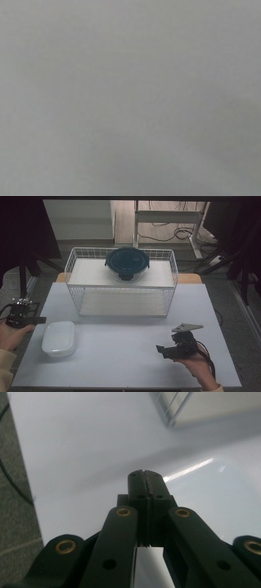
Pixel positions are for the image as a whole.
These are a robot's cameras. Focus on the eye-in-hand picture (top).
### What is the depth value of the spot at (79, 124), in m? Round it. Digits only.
0.19

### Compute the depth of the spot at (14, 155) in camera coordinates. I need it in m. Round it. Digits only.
0.19

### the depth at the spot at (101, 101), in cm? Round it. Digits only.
19

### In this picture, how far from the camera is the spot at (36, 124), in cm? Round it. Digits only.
19

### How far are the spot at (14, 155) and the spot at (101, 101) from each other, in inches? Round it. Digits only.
2

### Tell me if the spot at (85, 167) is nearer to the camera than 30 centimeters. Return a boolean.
True

